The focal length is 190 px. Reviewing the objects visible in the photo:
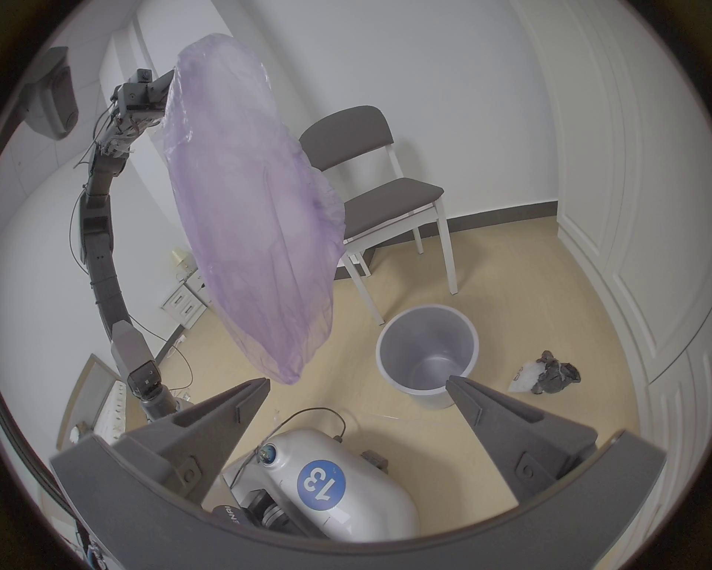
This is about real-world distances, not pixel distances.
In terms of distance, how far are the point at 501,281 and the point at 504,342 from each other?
286mm

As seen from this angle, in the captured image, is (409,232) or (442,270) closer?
(442,270)

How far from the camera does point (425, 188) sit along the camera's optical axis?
539 mm

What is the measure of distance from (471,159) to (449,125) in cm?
19.9

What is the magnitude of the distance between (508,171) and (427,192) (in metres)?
0.687

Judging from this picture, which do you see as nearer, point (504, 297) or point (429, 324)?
point (429, 324)

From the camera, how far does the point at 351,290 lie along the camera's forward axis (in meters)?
1.078

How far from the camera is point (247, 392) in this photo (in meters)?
0.068

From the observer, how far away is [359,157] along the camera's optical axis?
3.032 ft

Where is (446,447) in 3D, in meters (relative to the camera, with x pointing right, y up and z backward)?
(0.239, -0.428, -0.381)

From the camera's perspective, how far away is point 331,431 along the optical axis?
21.32 inches

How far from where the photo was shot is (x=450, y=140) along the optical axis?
2.409 ft

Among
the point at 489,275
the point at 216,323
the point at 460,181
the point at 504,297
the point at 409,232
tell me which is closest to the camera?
the point at 504,297

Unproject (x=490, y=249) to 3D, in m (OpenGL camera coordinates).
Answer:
(0.675, 0.181, -0.830)

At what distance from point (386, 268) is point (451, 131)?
31.31 inches

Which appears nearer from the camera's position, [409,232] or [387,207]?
[387,207]

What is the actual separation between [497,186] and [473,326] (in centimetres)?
89.5

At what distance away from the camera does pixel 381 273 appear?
1.073m

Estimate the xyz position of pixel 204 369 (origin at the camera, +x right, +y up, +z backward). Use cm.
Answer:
(-114.5, -62.8, -113.4)

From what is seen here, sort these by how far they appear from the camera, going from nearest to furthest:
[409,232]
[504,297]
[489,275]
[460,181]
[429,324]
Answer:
[429,324] < [504,297] < [489,275] < [460,181] < [409,232]

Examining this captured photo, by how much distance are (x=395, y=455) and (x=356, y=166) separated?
126.4 centimetres

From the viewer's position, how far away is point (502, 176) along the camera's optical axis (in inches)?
29.70

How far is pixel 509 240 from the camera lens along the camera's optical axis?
2.649ft
